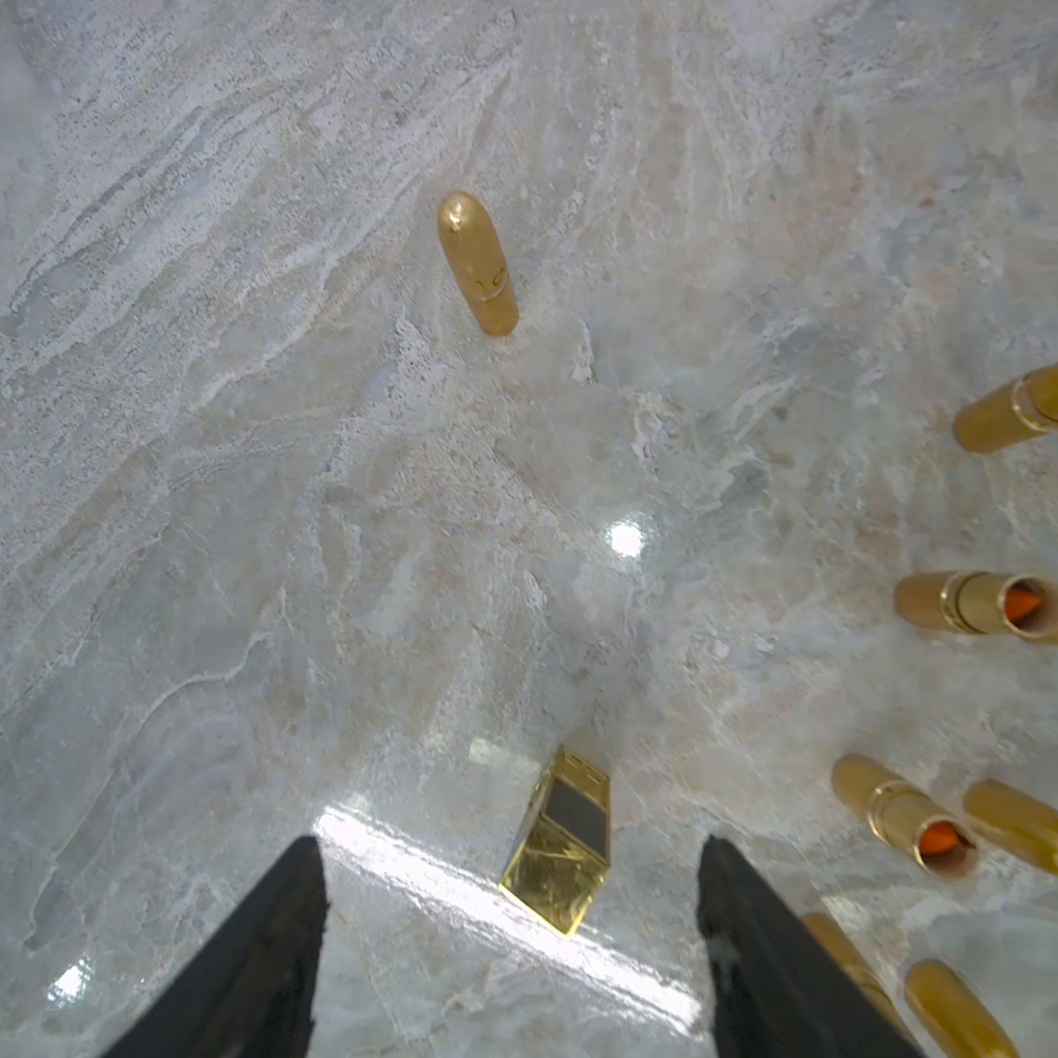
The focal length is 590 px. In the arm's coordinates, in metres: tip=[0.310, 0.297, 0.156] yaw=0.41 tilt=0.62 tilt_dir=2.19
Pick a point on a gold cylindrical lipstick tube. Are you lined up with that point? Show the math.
Gold cylindrical lipstick tube: pixel (900, 813)
Spot straight below the gripper: (576, 721)
Error right in the picture ≈ 0.096 m
Error up in the picture ≈ -0.013 m
Picture right, in the arm's axes = (cos(yaw), sin(yaw)) = (cos(0.41), sin(0.41)) = (0.917, 0.399)
Picture up, in the arm's axes = (-sin(yaw), cos(yaw)) = (-0.399, 0.917)
Move = error right × picture right + error up × picture up = 0.096 × (0.917, 0.399) + (-0.013) × (-0.399, 0.917) = (0.093, 0.026) m
New position = tip + move = (0.310, 0.297) + (0.093, 0.026) = (0.403, 0.323) m
Distance to move = √(0.093² + 0.026²) = 0.097 m
Lined up (within 0.02 m)? 0.097 ≥ 0.02, so no
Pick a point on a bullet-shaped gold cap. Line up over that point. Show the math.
Bullet-shaped gold cap: pixel (1011, 817)
Spot straight below the gripper: (576, 721)
Error right in the picture ≈ 0.139 m
Error up in the picture ≈ -0.020 m
Picture right, in the arm's axes = (cos(yaw), sin(yaw)) = (cos(0.41), sin(0.41)) = (0.917, 0.399)
Picture up, in the arm's axes = (-sin(yaw), cos(yaw)) = (-0.399, 0.917)
Move = error right × picture right + error up × picture up = 0.139 × (0.917, 0.399) + (-0.020) × (-0.399, 0.917) = (0.135, 0.037) m
New position = tip + move = (0.310, 0.297) + (0.135, 0.037) = (0.445, 0.334) m
Distance to move = √(0.135² + 0.037²) = 0.140 m
Already lined up (within 0.02 m)? 0.140 ≥ 0.02, so no
